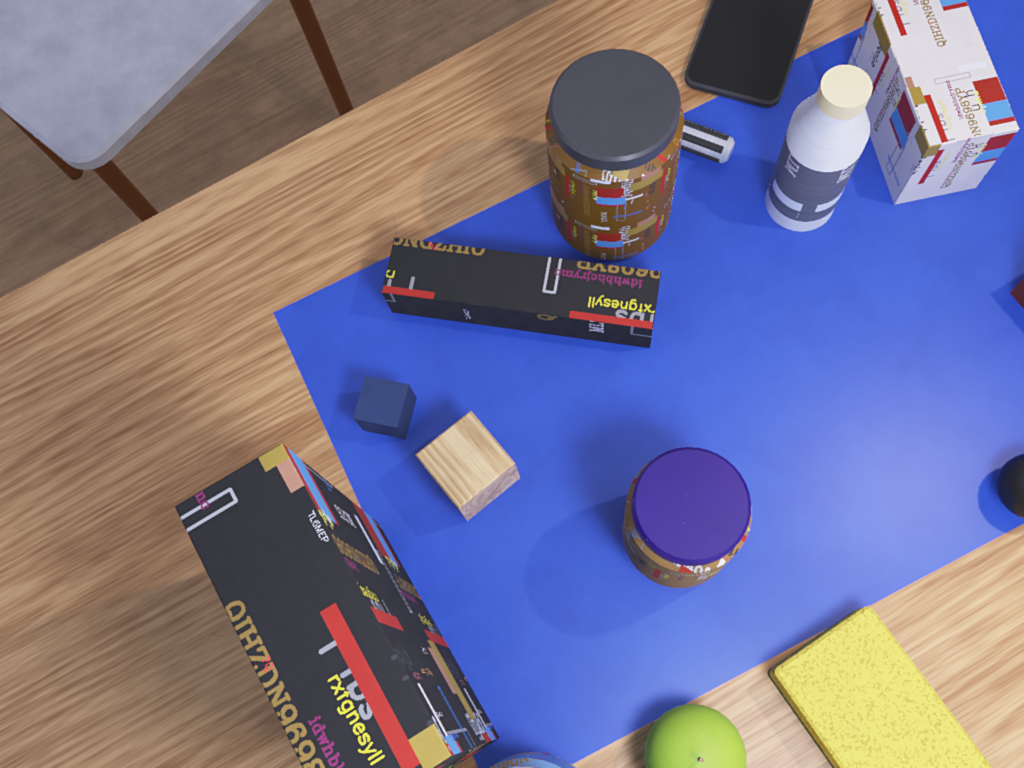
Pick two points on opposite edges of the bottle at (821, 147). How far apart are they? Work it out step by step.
Physical size ≈ 4.8 cm
Endpoints: (787, 131), (855, 163)
Size in the image = √((855 - 787)² + (163 - 131)²) = 75 px
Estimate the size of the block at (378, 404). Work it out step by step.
Physical size ≈ 3.7 cm
Endpoints: (358, 399), (411, 414)
Size in the image = √((411 - 358)² + (414 - 399)²) = 55 px
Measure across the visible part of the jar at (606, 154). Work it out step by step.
Physical size ≈ 8.2 cm
Endpoints: (548, 154), (679, 154)
Size in the image = 679 - 548 = 131 px
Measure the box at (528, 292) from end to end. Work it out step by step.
Physical size ≈ 18.8 cm
Endpoints: (386, 273), (655, 309)
Size in the image = √((655 - 386)² + (309 - 273)²) = 271 px
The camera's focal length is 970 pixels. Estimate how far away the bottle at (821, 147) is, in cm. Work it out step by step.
Distance = focal length × physical size / size in the image = 970 × 4.8 / 75 = 62.1 cm
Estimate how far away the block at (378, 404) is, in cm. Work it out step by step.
Distance = focal length × physical size / size in the image = 970 × 3.7 / 55 = 65.3 cm
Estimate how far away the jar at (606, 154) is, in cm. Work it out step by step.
Distance = focal length × physical size / size in the image = 970 × 8.2 / 131 = 60.7 cm
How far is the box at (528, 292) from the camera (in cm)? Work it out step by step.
Distance = focal length × physical size / size in the image = 970 × 18.8 / 271 = 67.3 cm
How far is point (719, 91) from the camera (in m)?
0.74
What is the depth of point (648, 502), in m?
0.55
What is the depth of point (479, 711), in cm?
59.4
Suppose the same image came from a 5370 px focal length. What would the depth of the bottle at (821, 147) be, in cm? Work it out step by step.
Distance = focal length × physical size / size in the image = 5370 × 4.8 / 75 = 343.7 cm
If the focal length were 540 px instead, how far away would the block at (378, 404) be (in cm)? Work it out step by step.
Distance = focal length × physical size / size in the image = 540 × 3.7 / 55 = 36.3 cm
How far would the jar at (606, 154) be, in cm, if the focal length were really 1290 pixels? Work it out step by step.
Distance = focal length × physical size / size in the image = 1290 × 8.2 / 131 = 80.7 cm
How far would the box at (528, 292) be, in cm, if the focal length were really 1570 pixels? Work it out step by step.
Distance = focal length × physical size / size in the image = 1570 × 18.8 / 271 = 108.9 cm
